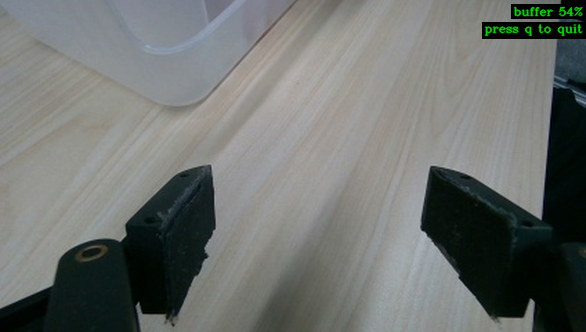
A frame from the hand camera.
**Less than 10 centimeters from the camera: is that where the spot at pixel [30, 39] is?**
no

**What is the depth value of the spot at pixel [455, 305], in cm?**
14.0 centimeters

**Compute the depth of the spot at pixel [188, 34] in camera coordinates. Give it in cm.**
20.5 centimeters

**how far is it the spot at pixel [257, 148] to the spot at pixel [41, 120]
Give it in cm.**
12.0 centimeters

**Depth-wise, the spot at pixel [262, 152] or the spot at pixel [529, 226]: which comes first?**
the spot at pixel [529, 226]

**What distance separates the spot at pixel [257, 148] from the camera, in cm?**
17.0 centimeters

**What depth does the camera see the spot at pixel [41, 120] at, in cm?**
16.5 centimeters

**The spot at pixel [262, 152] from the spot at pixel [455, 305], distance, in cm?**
12.2 centimeters

